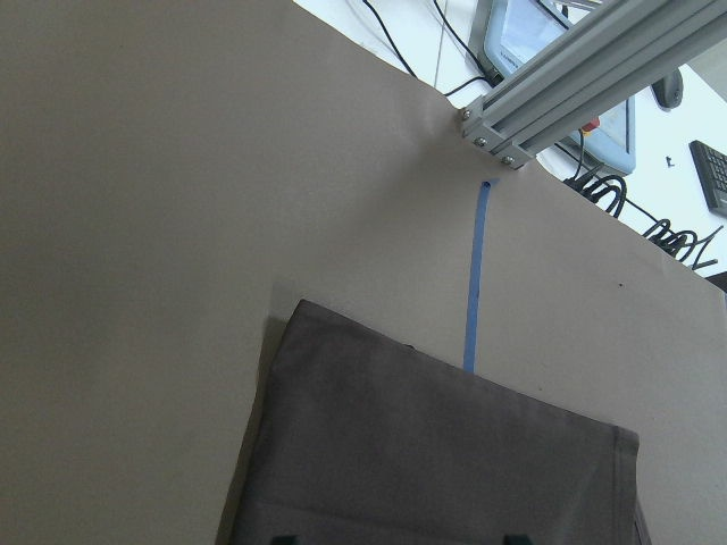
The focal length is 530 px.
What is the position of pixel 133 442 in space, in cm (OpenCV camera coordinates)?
(-10.7, 7.7, 24.5)

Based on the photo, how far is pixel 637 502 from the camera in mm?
430

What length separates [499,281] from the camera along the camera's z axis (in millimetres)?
421

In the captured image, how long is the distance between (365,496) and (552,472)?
164 millimetres

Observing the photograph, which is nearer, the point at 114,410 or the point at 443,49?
the point at 114,410

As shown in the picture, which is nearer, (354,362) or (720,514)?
(354,362)

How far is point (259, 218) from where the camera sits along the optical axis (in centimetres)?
31.9

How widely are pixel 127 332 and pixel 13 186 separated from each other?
8.7 centimetres

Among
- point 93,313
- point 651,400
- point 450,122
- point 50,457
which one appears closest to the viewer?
point 50,457

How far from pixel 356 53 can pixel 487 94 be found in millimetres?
113

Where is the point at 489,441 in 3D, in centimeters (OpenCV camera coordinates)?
(8.6, 11.4, 36.2)

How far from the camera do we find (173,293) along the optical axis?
277mm

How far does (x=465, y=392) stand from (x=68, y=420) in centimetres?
24.0

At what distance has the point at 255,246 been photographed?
31.2 centimetres

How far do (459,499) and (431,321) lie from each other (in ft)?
0.379

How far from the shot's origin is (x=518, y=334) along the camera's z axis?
41.5 cm

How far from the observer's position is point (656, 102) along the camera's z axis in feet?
3.239

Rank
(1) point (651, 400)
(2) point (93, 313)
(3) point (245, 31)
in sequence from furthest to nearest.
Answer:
(1) point (651, 400) → (3) point (245, 31) → (2) point (93, 313)

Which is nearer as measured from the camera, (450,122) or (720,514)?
(450,122)

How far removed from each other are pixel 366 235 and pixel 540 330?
0.173m

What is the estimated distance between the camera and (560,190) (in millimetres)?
511

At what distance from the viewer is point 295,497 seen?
10.92 inches

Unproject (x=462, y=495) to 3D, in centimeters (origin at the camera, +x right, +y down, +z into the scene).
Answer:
(6.3, 14.0, 33.7)
